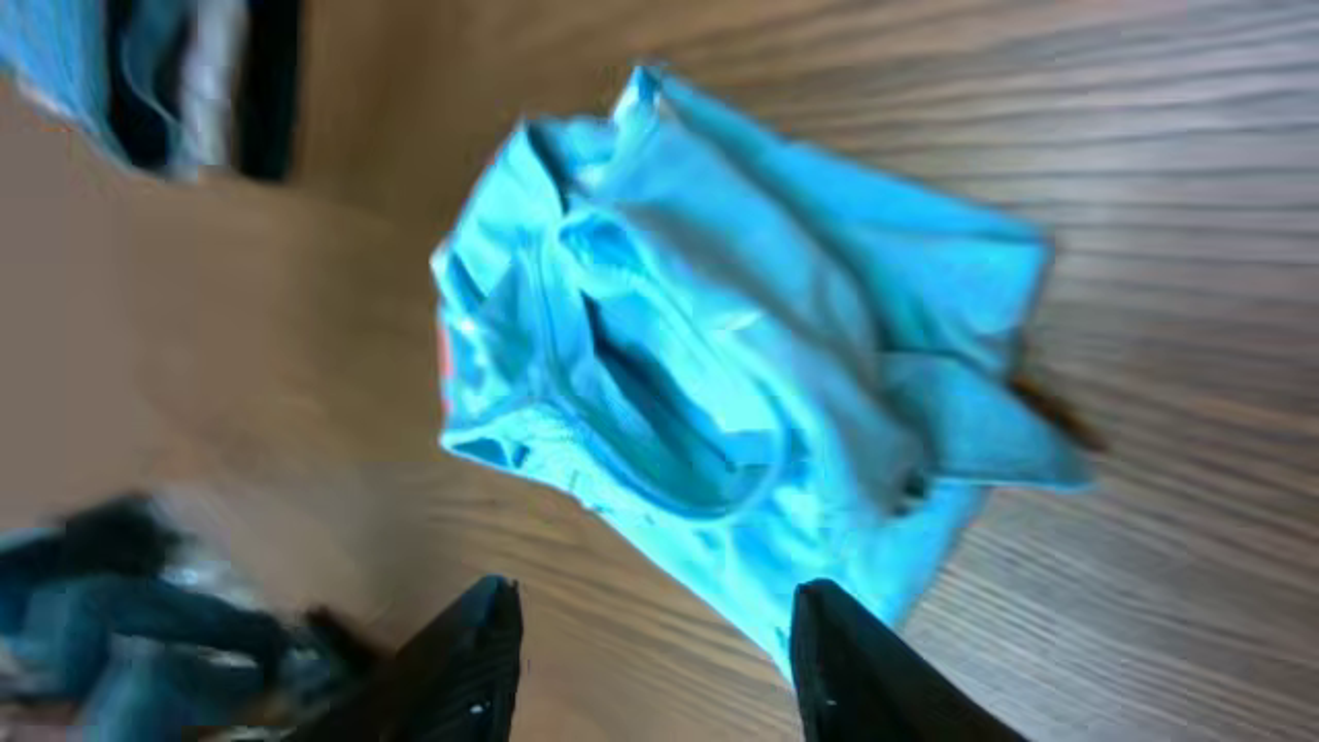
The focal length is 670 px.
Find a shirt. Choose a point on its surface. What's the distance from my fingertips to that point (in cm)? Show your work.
Where the fingertips would meet: at (652, 613), depth ≈ 9.5 cm
Shirt: at (720, 353), depth ≈ 22.4 cm
Ahead = object depth − fingertip depth = 22.4 − 9.5 = 12.9 cm
Right of the fingertips ≈ 2.3 cm
Down from the fingertips ≈ -4.0 cm
Straight-line distance = √(ahead² + right² + down²) = √(12.9² + 2.3² + (-4.0)²) = 13.7 cm
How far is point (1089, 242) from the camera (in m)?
0.216
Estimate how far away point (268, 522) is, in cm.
65.2
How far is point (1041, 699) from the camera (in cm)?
25.0
